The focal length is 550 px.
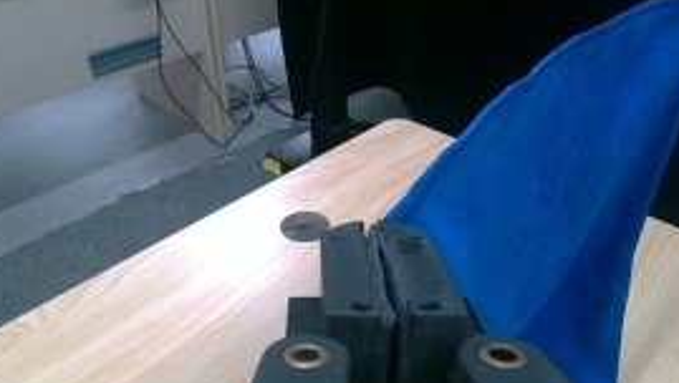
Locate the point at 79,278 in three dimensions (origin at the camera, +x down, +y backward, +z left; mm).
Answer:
(214, -1302, 639)

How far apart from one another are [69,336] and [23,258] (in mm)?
1107

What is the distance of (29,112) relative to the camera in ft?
6.62

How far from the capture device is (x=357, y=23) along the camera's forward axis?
5.319 ft

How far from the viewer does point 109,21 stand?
1.45 metres

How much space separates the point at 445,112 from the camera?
1528 mm

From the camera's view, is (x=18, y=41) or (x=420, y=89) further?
(x=420, y=89)

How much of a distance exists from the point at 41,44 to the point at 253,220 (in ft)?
3.57

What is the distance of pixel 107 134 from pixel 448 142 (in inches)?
60.18

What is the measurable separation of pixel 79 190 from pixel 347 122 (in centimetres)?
84.0

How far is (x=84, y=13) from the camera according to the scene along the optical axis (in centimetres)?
139.3

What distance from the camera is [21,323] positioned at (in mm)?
433

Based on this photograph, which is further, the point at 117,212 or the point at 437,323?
the point at 117,212

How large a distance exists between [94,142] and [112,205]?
40.0 cm

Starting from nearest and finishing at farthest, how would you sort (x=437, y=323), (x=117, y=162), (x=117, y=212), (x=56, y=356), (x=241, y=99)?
(x=437, y=323) → (x=56, y=356) → (x=117, y=212) → (x=117, y=162) → (x=241, y=99)

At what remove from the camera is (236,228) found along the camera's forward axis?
54.2cm

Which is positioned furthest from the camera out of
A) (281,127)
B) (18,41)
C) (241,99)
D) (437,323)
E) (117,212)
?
(241,99)

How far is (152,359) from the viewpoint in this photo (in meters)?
0.41

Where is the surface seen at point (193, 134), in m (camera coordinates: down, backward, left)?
(-0.194, -1.897, 0.508)

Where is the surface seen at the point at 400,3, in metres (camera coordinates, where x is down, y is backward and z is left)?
(-0.505, -1.535, -0.161)

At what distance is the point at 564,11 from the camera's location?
3.906 feet

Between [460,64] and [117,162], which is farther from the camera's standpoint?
[117,162]

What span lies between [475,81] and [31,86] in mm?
1114
